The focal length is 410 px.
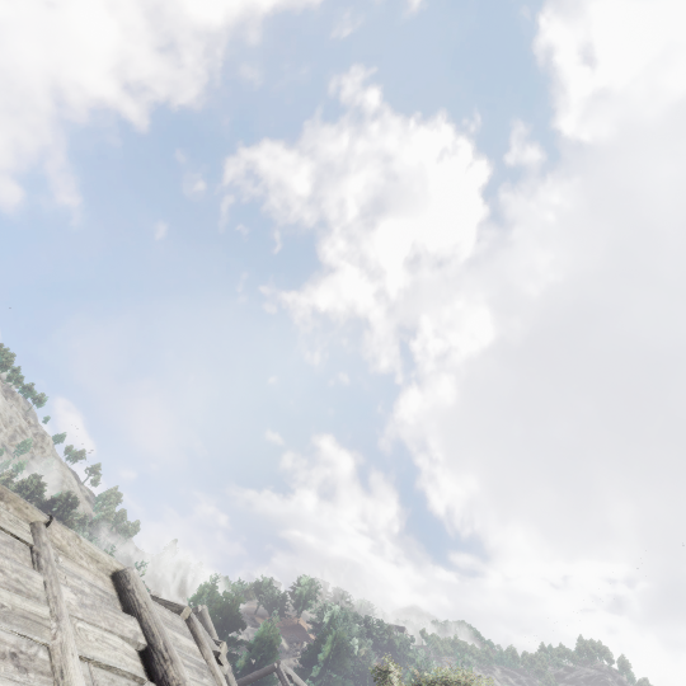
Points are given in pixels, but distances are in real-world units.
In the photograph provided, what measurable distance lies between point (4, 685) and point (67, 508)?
275 feet

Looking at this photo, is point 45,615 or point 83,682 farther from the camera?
point 45,615

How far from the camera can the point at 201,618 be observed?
60.2 ft

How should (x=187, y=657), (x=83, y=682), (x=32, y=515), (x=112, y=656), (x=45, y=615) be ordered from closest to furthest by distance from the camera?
1. (x=83, y=682)
2. (x=45, y=615)
3. (x=112, y=656)
4. (x=32, y=515)
5. (x=187, y=657)

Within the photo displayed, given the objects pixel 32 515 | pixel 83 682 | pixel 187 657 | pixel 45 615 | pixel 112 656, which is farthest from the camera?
pixel 187 657

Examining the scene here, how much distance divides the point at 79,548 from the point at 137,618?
157 centimetres

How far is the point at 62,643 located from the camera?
4739 millimetres

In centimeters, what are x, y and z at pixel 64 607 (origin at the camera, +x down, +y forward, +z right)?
(350, 522, -371)

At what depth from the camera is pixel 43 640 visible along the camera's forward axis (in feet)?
15.1

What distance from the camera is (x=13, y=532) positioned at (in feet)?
18.6

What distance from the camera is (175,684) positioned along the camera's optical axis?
594 centimetres

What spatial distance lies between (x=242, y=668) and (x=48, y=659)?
34478 millimetres

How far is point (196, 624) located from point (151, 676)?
3.27m

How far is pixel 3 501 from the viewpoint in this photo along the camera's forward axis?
5.95 metres

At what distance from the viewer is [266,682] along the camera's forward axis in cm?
3122

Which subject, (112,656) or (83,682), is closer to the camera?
(83,682)

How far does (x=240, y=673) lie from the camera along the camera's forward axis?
30.9m

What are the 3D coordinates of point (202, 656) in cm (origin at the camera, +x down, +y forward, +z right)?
(652, 837, -297)

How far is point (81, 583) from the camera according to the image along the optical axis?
6.35 m

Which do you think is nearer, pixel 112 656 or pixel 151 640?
pixel 112 656

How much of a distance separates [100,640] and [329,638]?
4331 cm

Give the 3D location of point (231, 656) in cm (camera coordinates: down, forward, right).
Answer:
(3037, 3916, -1100)

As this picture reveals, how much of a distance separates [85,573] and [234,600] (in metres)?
42.3
